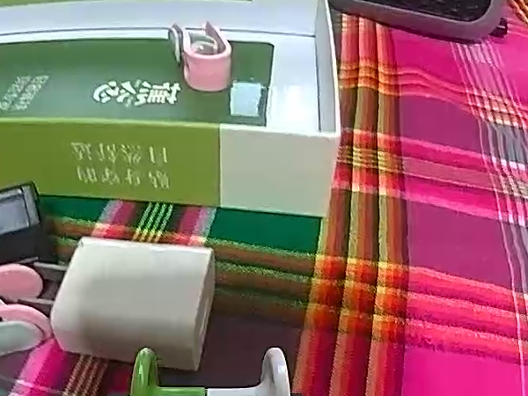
measured depth of the green box at (118, 127): 6.5 inches
the pink clip at (206, 55) distance from lens: 8.8 inches
the white charger block at (128, 297) width, estimated: 1.6 inches
